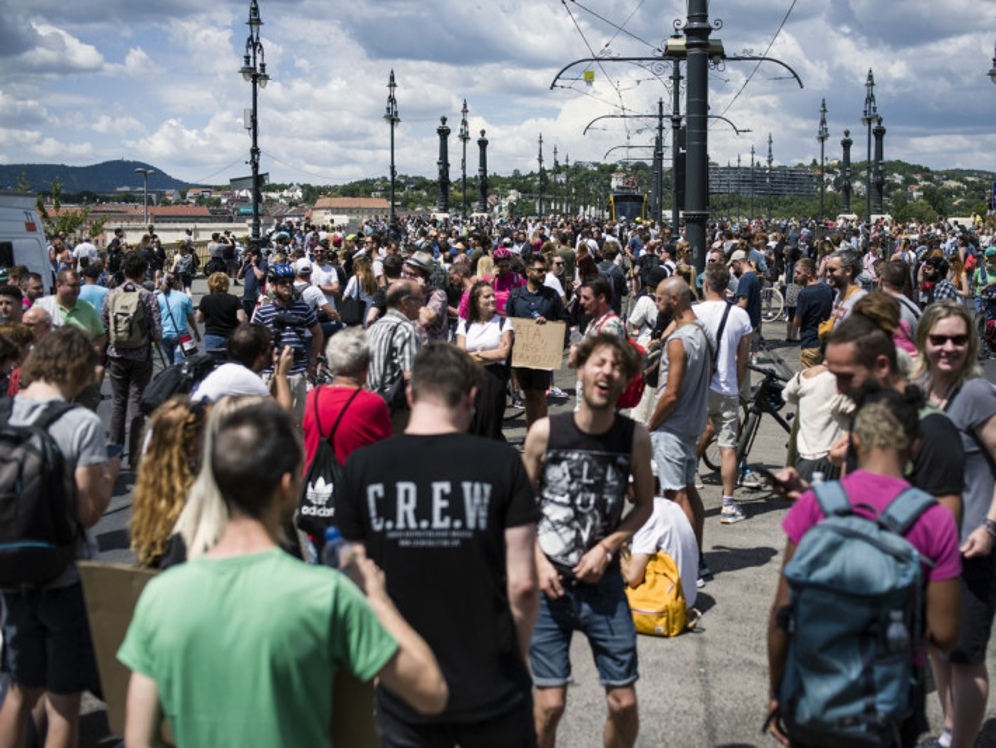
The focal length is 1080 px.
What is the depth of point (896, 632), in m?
2.867
